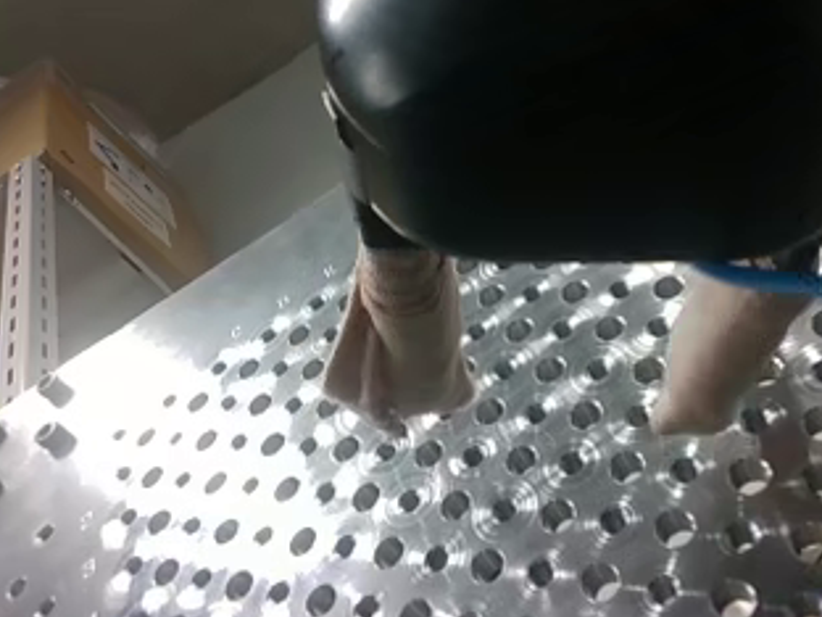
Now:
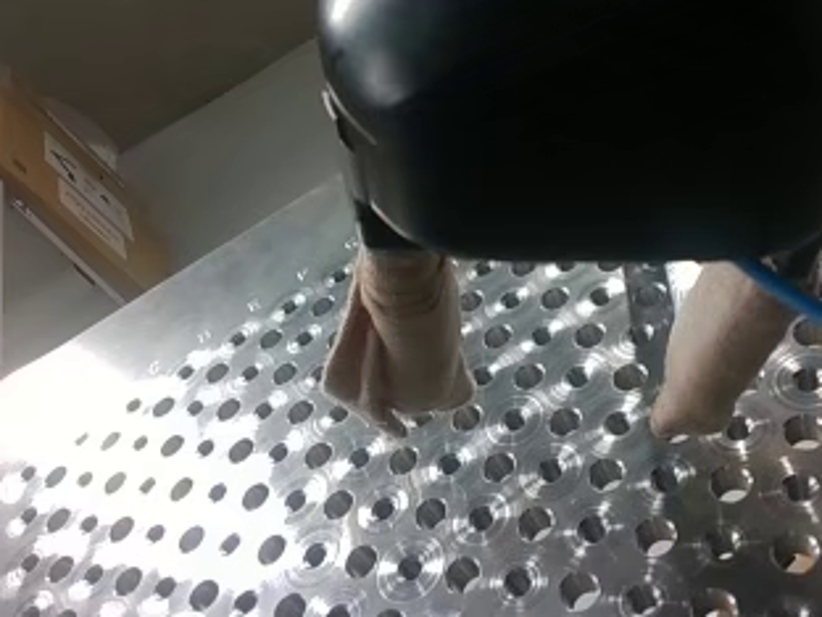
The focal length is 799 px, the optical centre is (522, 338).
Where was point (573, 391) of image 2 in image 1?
[593, 384]
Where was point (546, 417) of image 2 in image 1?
[567, 410]
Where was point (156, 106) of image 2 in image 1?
[194, 95]
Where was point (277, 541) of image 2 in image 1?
[308, 533]
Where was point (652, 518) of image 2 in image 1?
[671, 509]
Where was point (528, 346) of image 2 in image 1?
[549, 340]
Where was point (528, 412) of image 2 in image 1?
[549, 405]
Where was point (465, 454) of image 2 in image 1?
[488, 447]
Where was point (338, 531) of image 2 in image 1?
[367, 523]
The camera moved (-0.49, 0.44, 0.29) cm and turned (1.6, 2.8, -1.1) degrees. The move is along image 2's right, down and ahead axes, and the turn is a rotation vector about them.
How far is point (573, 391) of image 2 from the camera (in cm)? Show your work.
Same point in image 1: (593, 384)
Lens distortion: small
Without the rotation = (593, 384) rotated by (-1.6, -2.8, 1.1) degrees = (553, 407)
Parallax in x = 553 - 573 = -20 px
Pixels from centre = 553 - 522 = 31 px
Depth = (focal length · move right - pixels from centre · move ahead) / parallax = (799 · (-0.49) - 31 · 0.29) / (-20) = (-391.51 - 8.99) / (-20) = -400.5 / (-20) = 20.0 cm
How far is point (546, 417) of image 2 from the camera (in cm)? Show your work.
Same point in image 1: (567, 410)
Lens distortion: small
Without the rotation = (567, 410) rotated by (-1.6, -2.8, 1.1) degrees = (526, 433)
Parallax in x = 526 - 546 = -20 px
Pixels from centre = 526 - 522 = 4 px
Depth = (focal length · move right - pixels from centre · move ahead) / parallax = (799 · (-0.49) - 4 · 0.29) / (-20) = (-391.51 - 1.16) / (-20) = -392.67 / (-20) = 19.6 cm
